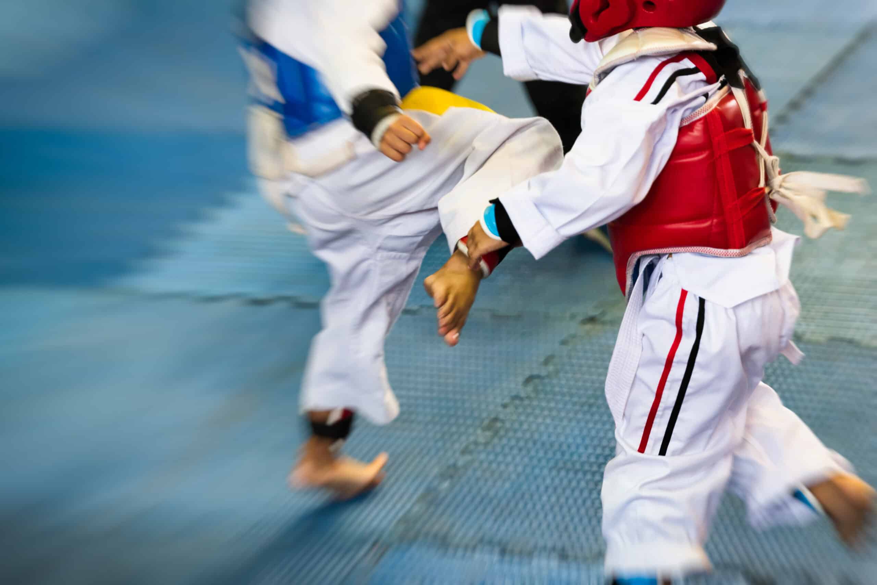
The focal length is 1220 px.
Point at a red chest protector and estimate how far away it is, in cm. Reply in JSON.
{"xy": [703, 179], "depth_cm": 196.8}
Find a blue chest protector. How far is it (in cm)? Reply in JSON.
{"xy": [312, 88], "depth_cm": 221.1}
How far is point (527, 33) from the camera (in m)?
2.198
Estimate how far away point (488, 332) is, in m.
3.217
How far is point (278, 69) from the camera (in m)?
2.229
